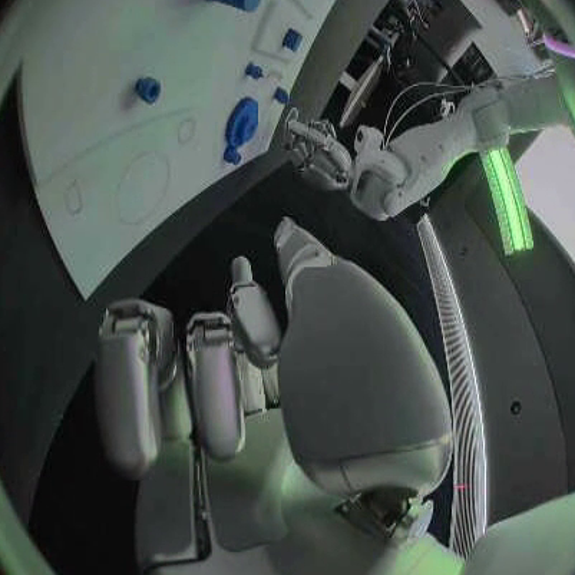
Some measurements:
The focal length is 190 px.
Tell me which of the spot at <145, 185> and the spot at <419, 214> sits nearer to the lens. The spot at <145, 185>.
Tell me which of the spot at <287, 78> and the spot at <435, 278> sits nearer to the lens. The spot at <287, 78>.
Tell me which of the spot at <429, 240> and the spot at <277, 91> sits nearer to the lens. The spot at <277, 91>.
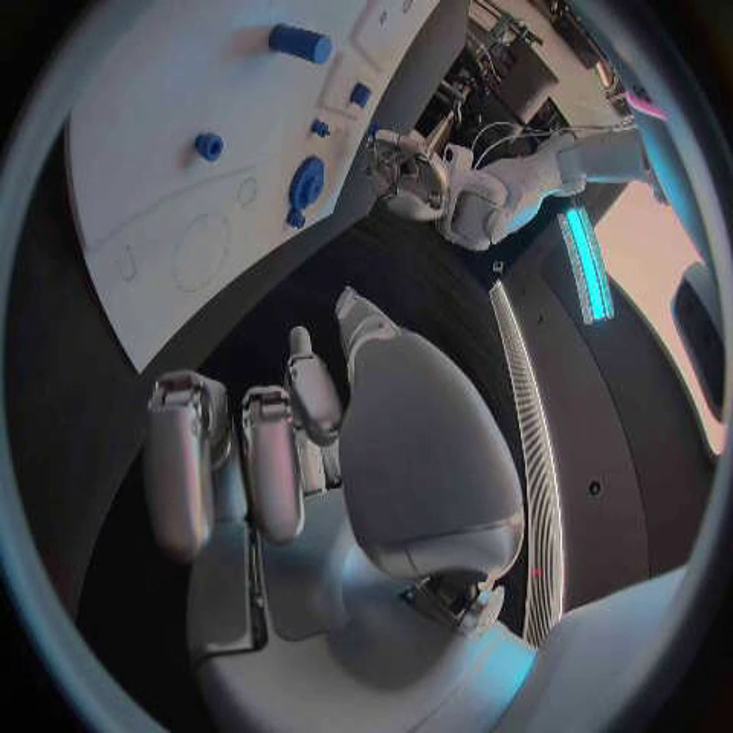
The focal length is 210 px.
Tell me which of the spot at <532, 237> and the spot at <541, 345> sits nearer to the lens. The spot at <541, 345>.
Tell me which of the spot at <304, 158> and the spot at <516, 416> sits nearer to the lens. The spot at <304, 158>.
Tell me which of the spot at <387, 266> and the spot at <533, 263> sits nearer to the lens. The spot at <387, 266>.
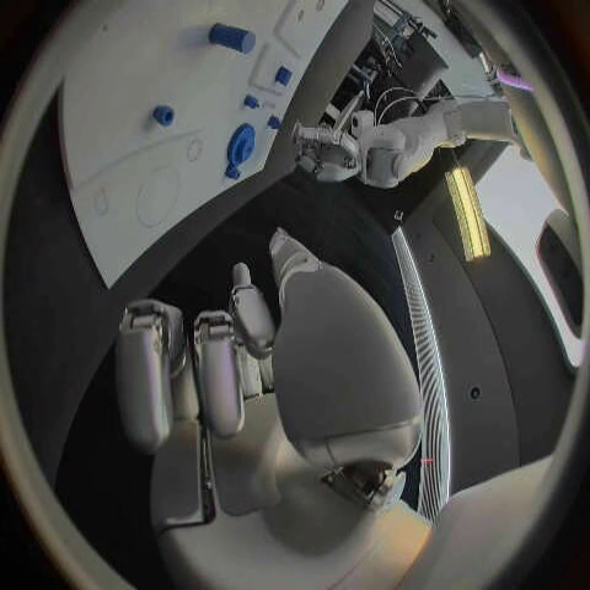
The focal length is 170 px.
Tell me which of the spot at <417, 193> and the spot at <177, 223> sits nearer to the lens. The spot at <177, 223>.
Tell me which of the spot at <149, 259> and the spot at <375, 199> sits nearer to the lens. The spot at <149, 259>.
Tell me which of the spot at <284, 184> and the spot at <397, 231> sits nearer to the lens. The spot at <284, 184>.
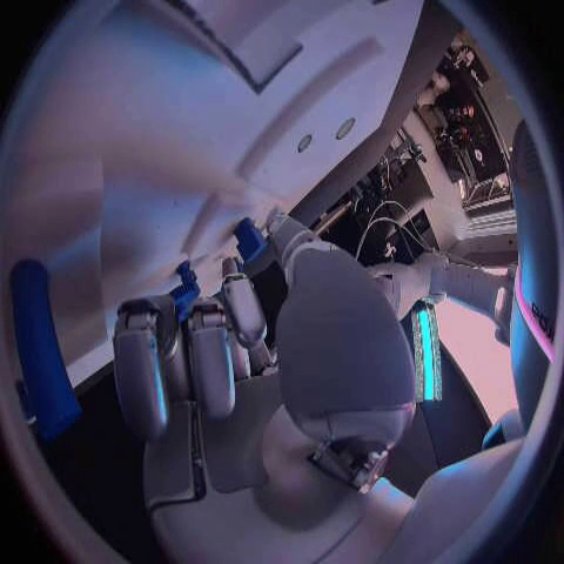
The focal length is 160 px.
Tell me which of the spot at <395, 160> and the spot at <200, 244> sits nearer to the lens. The spot at <200, 244>.
Tell me which of the spot at <261, 212> and the spot at <225, 207> sits nearer to the lens. The spot at <225, 207>.
Tell me which of the spot at <205, 277> and the spot at <284, 163> sits nearer to the lens. The spot at <284, 163>.
